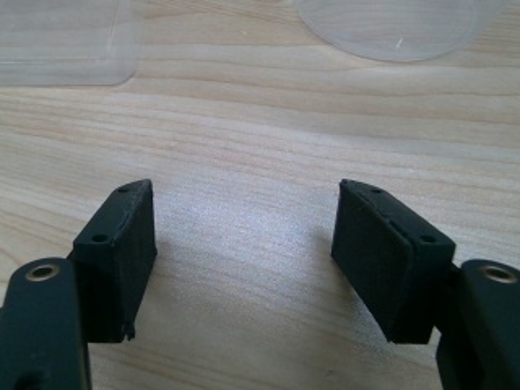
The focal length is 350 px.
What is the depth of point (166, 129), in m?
0.132
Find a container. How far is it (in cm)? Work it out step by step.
Pixel: (389, 30)
Opposite edges: (312, 30), (481, 30)
Size in pixels = 481 - 312 = 169 px
Real size ≈ 7.5 cm
Distance = focal length · real size / size in pixels = 350 · 7.5 / 169 = 15.5 cm
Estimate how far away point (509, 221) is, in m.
0.112
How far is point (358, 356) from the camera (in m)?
0.094
